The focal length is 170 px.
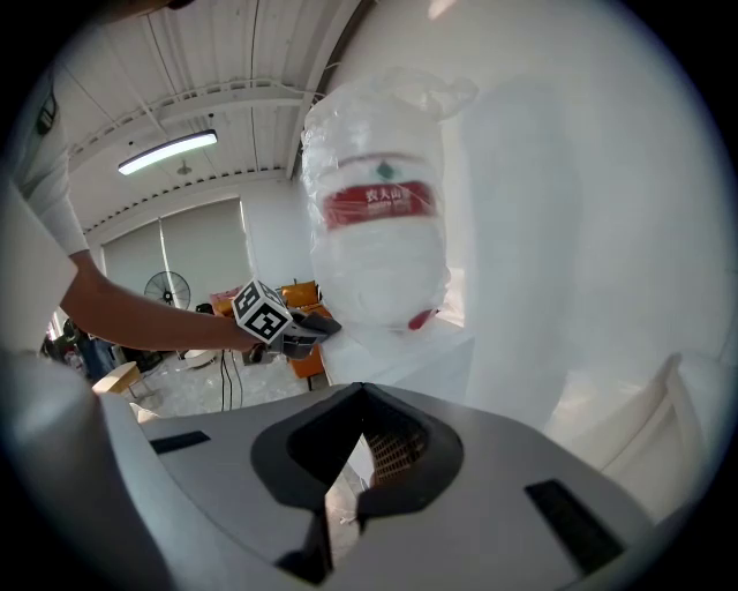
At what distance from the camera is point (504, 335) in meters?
0.472

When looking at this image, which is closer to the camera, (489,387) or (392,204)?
(392,204)

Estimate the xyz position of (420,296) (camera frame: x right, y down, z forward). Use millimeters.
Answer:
(90, -2, 283)

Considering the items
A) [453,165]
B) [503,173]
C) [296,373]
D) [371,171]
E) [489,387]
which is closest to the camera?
[371,171]

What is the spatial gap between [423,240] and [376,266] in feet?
0.269

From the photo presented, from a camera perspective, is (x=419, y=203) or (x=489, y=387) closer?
(x=419, y=203)

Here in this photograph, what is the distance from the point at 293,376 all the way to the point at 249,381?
0.495 metres

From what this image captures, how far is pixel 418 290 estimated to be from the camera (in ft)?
0.914

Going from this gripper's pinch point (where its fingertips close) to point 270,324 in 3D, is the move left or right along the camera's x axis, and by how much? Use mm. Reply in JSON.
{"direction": "left", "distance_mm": 149}

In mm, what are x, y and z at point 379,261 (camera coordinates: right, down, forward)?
(20, -53, 257)

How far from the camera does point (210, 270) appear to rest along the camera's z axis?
2572mm

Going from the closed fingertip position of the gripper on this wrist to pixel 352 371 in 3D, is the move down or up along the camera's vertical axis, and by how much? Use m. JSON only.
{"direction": "down", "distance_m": 0.071}

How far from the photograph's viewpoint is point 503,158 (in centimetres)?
32.9

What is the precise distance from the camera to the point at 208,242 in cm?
247.9

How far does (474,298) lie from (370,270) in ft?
1.533

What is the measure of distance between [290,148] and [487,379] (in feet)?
10.481

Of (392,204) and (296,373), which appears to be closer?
(392,204)

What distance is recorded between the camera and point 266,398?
1.292 m

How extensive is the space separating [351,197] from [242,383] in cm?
202.3

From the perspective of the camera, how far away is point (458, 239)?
0.552m

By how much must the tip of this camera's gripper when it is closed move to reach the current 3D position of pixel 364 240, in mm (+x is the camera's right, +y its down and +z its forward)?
(5, -135, 139)

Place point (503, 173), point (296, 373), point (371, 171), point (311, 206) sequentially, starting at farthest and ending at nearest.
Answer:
point (296, 373) > point (503, 173) > point (311, 206) > point (371, 171)

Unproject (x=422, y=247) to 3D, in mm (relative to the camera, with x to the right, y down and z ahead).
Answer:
(85, -75, 253)

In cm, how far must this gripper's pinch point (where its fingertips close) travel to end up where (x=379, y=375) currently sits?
16.7

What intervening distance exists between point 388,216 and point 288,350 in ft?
1.039

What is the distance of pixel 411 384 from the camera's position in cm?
25.6

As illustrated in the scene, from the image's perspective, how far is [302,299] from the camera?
2.586 metres
